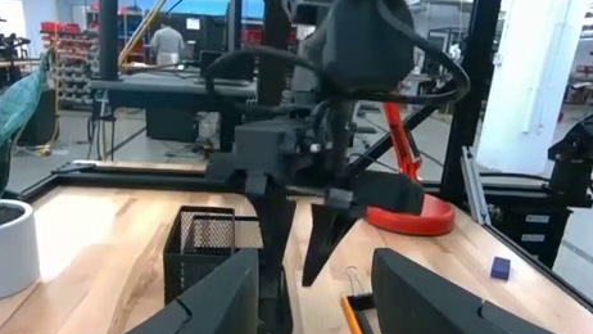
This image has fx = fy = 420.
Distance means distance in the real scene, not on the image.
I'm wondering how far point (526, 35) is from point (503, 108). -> 0.59 metres.
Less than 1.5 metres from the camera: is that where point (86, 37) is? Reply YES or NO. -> NO.
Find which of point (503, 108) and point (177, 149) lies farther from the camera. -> Point (503, 108).
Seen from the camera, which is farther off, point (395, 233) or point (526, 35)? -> Point (526, 35).
